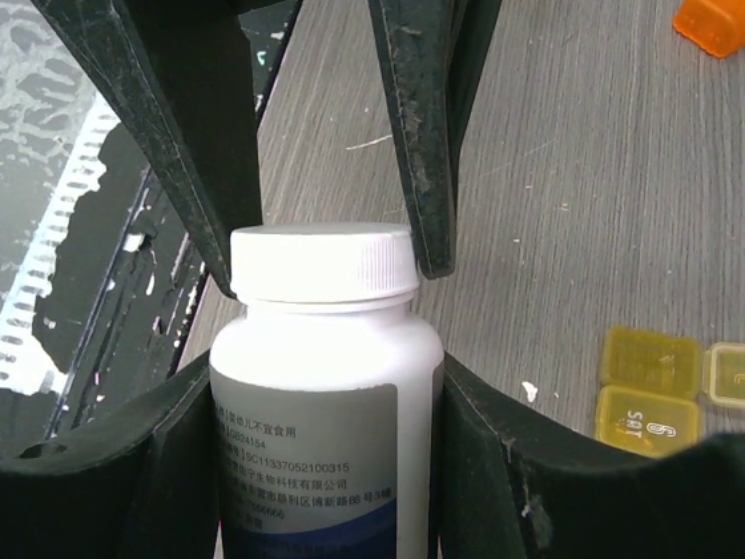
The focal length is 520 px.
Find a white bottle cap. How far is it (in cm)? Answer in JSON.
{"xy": [311, 261], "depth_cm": 9.3}
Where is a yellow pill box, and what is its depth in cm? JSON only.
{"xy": [655, 426], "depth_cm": 22.7}
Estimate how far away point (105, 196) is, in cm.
34.6
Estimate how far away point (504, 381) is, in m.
0.267
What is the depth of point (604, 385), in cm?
24.2
